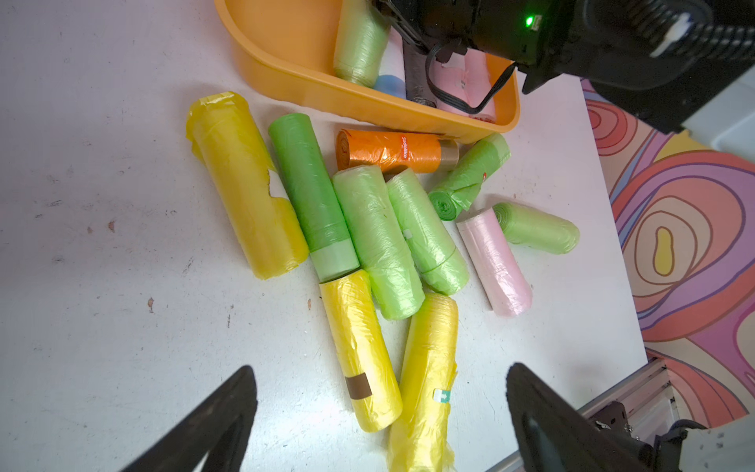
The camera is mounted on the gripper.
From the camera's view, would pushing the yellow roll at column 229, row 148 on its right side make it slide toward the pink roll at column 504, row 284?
no
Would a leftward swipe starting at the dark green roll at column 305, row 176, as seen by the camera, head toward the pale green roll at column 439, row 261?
no
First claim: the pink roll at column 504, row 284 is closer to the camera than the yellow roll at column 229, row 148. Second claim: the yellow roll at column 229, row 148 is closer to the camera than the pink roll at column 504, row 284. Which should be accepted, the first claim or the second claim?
the second claim
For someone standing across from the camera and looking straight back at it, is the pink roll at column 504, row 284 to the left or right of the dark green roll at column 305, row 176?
left
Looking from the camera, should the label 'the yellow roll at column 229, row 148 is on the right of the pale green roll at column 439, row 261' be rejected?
yes
